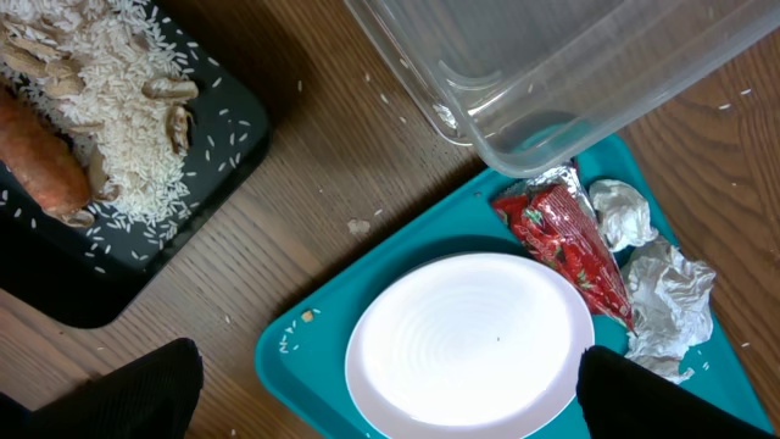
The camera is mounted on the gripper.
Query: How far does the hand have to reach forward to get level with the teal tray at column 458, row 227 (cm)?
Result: 17.3 centimeters
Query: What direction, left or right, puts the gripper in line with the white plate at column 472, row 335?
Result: right
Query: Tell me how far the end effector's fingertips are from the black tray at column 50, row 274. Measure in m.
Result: 0.267 meters
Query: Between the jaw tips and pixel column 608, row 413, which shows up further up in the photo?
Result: the jaw tips
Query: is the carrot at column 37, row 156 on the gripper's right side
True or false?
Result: false
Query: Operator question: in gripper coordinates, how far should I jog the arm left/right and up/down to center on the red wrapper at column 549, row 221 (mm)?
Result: 99 millimeters right and 37 millimeters down
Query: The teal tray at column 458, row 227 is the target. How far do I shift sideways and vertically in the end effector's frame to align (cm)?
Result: 4.7 centimeters right and 5.3 centimeters down
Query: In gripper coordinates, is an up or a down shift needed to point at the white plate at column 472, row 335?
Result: down
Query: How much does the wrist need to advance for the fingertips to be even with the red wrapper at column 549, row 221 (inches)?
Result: 5.9 inches
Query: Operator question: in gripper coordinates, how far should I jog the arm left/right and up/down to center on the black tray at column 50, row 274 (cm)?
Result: 21.8 centimeters left and 6.9 centimeters down
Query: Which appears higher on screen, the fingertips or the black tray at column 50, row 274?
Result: the black tray at column 50, row 274
